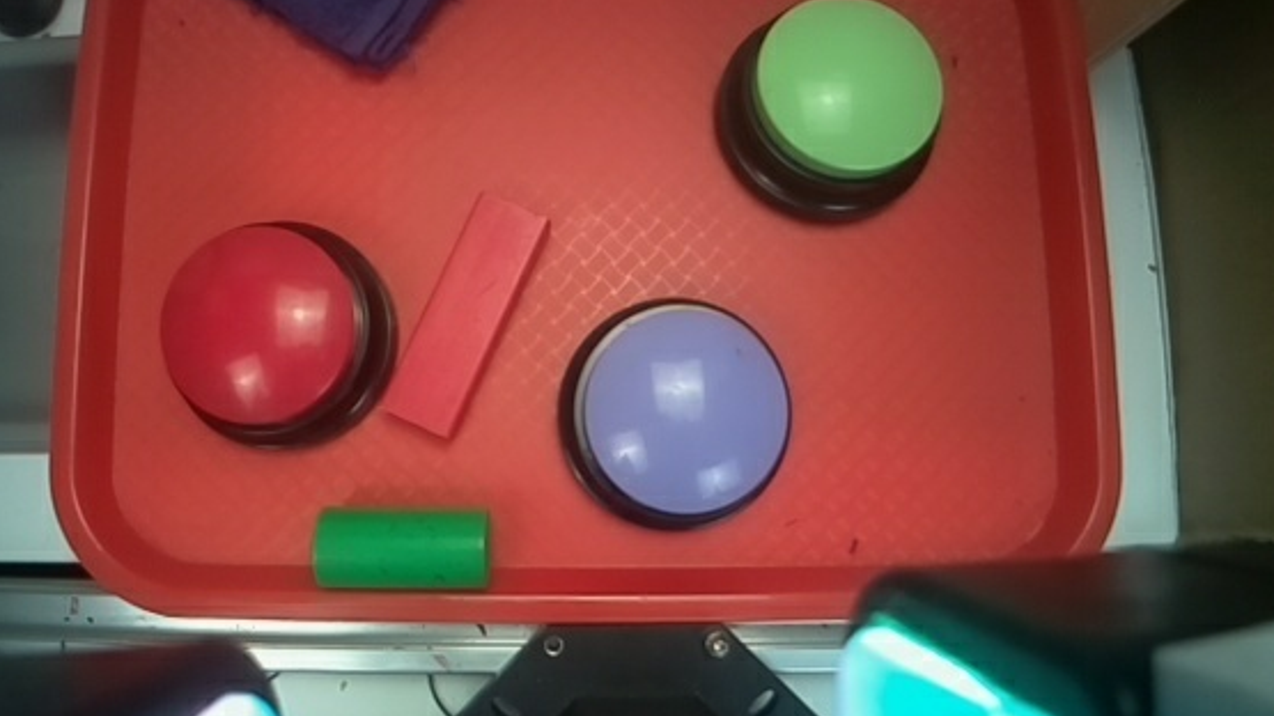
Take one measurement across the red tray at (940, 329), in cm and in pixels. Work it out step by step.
Real span ≈ 40.8 cm
Opposite edges: (65, 245), (1102, 245)
Apparent span = 1102 - 65 = 1037 px
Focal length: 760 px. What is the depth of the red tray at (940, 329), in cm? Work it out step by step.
Depth = focal length * real span / apparent span = 760 * 40.8 / 1037 = 29.9 cm
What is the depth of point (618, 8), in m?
0.31
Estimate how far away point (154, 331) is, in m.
0.29
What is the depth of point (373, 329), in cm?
27.7
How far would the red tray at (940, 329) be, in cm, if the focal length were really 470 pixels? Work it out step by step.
Depth = focal length * real span / apparent span = 470 * 40.8 / 1037 = 18.5 cm
